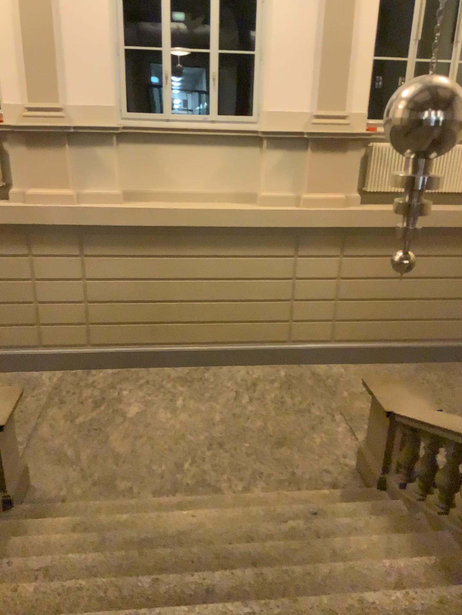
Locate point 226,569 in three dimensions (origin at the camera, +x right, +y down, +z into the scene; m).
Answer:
(-0.02, 1.56, 2.96)

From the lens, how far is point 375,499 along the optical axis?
412 centimetres

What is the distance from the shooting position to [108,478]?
470 centimetres

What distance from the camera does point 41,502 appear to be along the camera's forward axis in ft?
13.5

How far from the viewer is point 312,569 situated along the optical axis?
9.53 feet

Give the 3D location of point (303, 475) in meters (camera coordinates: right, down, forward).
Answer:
(0.68, 1.64, 4.76)

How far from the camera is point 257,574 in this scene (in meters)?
2.88

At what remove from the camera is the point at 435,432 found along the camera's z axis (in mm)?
3709

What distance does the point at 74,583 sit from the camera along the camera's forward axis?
2828 millimetres

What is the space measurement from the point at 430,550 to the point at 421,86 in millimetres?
3088

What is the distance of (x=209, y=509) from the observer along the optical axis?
3.94 metres

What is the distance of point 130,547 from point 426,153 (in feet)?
11.3

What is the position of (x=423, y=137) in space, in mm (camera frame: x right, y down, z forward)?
(1384, -1174, 3641)

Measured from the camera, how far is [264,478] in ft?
15.4
